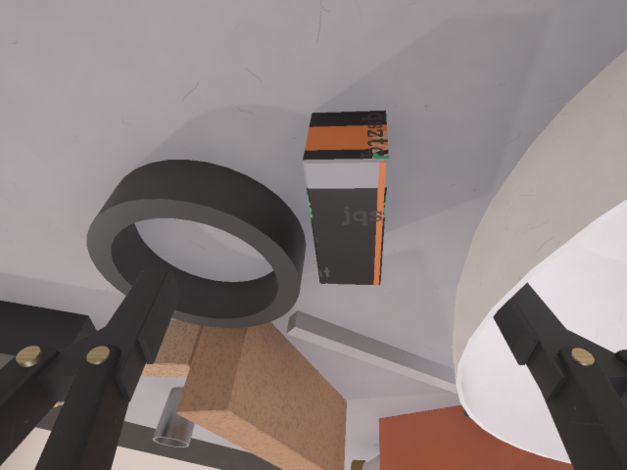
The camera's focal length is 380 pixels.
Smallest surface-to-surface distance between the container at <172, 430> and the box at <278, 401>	0.102 meters
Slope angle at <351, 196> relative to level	0 deg
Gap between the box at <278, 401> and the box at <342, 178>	0.079 meters
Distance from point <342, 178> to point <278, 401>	0.173 meters
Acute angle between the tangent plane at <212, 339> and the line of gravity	0 deg
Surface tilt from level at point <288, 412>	90 deg
